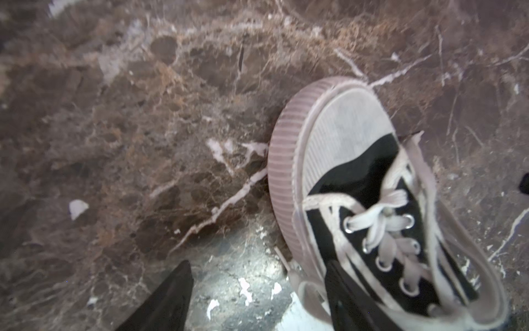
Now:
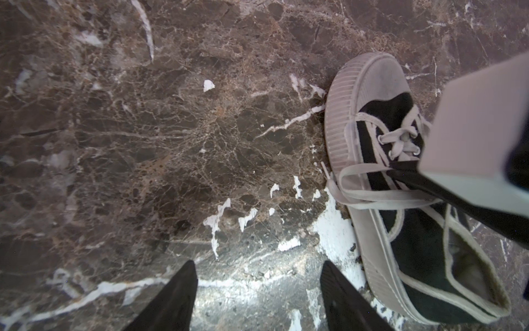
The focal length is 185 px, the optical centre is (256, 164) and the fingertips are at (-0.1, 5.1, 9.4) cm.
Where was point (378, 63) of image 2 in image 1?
[330, 107]
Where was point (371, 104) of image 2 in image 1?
[328, 176]
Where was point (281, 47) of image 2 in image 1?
[185, 104]
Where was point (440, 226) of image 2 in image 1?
out of view
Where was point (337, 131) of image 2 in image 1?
[285, 218]
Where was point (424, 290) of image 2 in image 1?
out of view
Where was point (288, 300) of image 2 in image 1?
out of view
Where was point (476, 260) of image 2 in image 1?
out of view
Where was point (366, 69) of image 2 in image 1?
[311, 124]
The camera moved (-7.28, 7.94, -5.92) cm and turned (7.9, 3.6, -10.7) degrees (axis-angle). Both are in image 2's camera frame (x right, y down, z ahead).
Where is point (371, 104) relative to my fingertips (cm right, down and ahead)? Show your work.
Same point in image 1: (328, 176)
Lens distortion: small
Without the rotation = (328, 176) rotated by (-7.9, -3.6, 10.7) degrees = (311, 214)
Parallax in y = 214 - 104 = 110 px
Pixels from centre = 214 - 164 = 50 px
Depth = (focal length · move down - pixels from centre · move ahead) / parallax = (185 · 7.94 - 50 · (-5.92)) / 110 = (1468.9 - (-296)) / 110 = 1764.9 / 110 = 16.0 cm
Right of the camera ≈ 10.0 cm
Down from the camera ≈ -4.9 cm
Offset = (right, down, depth) - fingertips = (10.0, -4.9, 16.0) - (-0.1, 5.1, 9.4) = (10.1, -10.0, 6.6) cm
Is that point where the fingertips would close? no
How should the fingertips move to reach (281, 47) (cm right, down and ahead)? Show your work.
Same point in image 1: (185, 104)
Lens distortion: small
Without the rotation = (185, 104) rotated by (-7.9, -3.6, 10.7) degrees = (184, 117)
Parallax in x = 184 - 281 = -97 px
Pixels from centre = 184 - 256 = -72 px
Depth = (focal length · move right - pixels from centre · move ahead) / parallax = (185 · (-7.28) - (-72) · (-5.92)) / (-97) = (-1346.8 - 426.24) / (-97) = -1773.04 / (-97) = 18.3 cm
Right of the camera ≈ 2.5 cm
Down from the camera ≈ -10.8 cm
Offset = (right, down, depth) - fingertips = (2.5, -10.8, 18.3) - (-0.1, 5.1, 9.4) = (2.6, -15.9, 8.9) cm
Is that point where the fingertips would close? no
